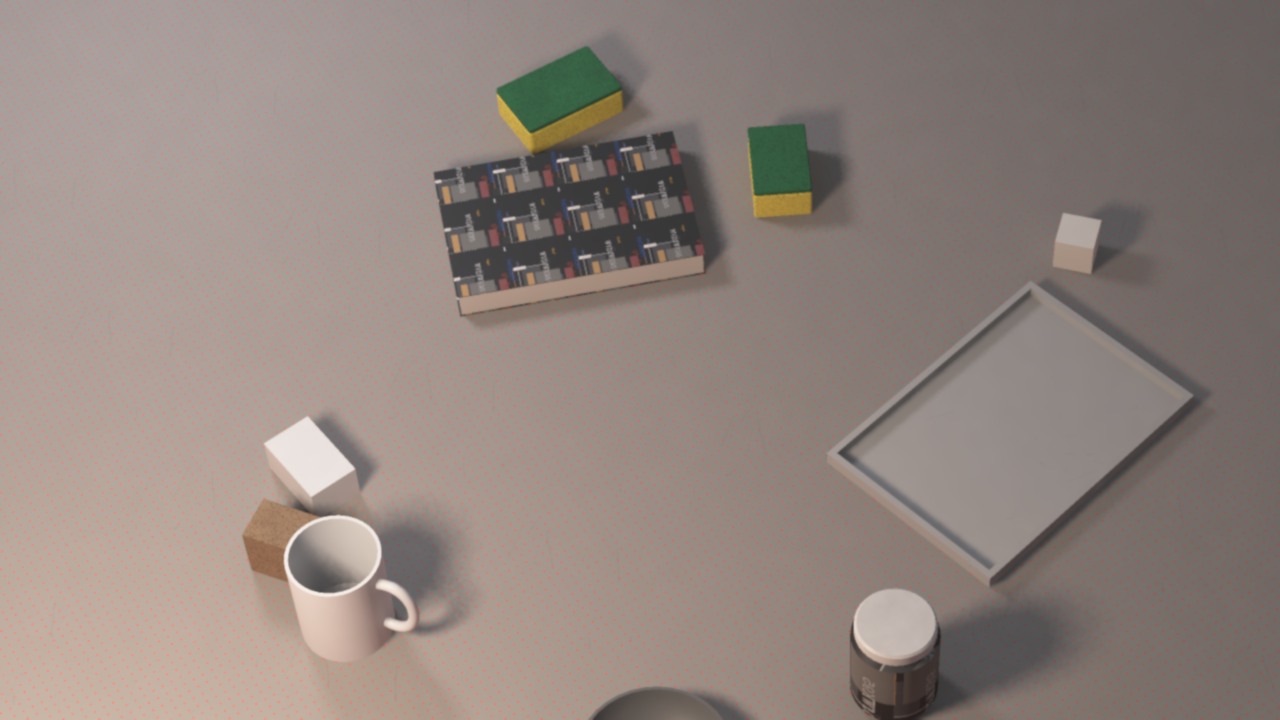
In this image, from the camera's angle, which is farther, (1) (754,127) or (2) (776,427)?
(1) (754,127)

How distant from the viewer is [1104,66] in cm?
311.0

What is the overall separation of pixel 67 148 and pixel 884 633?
3.551 ft

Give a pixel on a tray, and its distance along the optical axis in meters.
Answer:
(1009, 432), 2.821 meters

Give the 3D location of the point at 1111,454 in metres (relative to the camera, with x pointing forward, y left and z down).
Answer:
(2.799, -0.446, 0.089)

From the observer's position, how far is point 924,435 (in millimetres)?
2824

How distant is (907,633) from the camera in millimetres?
2565

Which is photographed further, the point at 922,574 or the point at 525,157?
the point at 525,157

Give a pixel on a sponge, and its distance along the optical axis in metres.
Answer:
[779,170], 2.991 metres

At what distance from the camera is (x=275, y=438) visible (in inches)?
110.85

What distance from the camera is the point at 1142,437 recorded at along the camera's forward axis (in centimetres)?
279.5

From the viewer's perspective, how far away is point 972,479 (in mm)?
2789

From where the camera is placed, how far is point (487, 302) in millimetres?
2939

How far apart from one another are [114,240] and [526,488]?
1.773 feet

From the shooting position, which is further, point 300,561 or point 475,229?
point 475,229

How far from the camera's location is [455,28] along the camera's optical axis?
3192 millimetres

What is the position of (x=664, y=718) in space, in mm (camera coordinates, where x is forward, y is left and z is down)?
(2636, -22, 319)

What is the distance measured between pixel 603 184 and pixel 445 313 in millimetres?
212

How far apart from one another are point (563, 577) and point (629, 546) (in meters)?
0.07
